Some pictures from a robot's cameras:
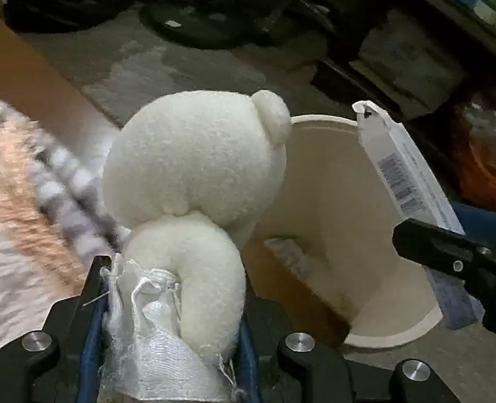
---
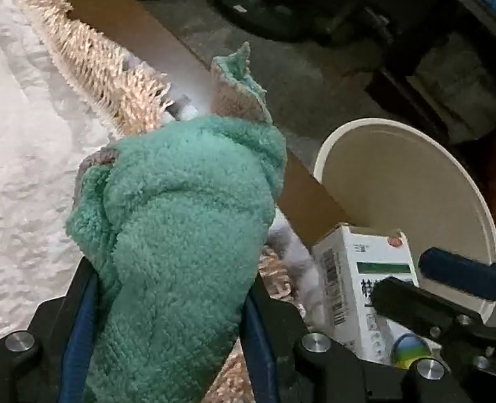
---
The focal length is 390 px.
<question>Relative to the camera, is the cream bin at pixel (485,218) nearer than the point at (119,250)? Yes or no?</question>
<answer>no</answer>
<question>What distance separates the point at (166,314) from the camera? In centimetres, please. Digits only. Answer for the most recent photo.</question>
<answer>8.7</answer>
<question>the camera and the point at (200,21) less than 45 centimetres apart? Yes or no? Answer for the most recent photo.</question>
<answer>no</answer>
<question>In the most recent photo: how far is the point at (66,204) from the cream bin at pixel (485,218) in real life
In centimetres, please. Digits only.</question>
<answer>46.1</answer>
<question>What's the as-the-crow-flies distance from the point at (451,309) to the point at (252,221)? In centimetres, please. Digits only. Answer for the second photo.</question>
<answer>9.9</answer>
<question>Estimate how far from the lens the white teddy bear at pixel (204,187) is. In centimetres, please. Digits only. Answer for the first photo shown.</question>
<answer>9.8</answer>
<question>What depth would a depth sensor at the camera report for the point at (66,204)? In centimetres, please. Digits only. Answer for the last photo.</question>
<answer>17.6</answer>
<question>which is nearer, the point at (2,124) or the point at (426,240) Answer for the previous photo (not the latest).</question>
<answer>point at (426,240)</answer>
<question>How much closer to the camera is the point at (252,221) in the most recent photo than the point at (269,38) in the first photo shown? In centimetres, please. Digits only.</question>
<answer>107.9</answer>
